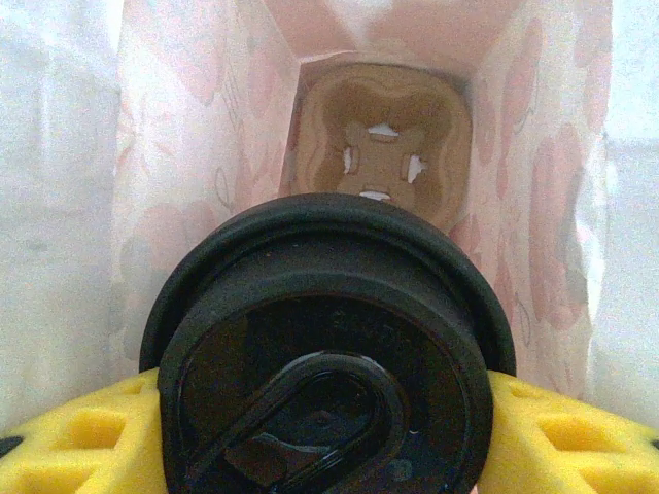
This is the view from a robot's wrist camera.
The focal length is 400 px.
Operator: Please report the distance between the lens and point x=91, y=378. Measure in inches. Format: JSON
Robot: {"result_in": 3.4}
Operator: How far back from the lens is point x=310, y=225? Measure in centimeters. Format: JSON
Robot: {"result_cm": 8.7}
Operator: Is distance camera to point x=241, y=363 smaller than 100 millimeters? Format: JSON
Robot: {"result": true}
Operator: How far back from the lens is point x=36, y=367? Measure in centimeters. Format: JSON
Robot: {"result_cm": 7.4}
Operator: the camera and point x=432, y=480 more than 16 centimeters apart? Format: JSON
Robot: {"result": false}
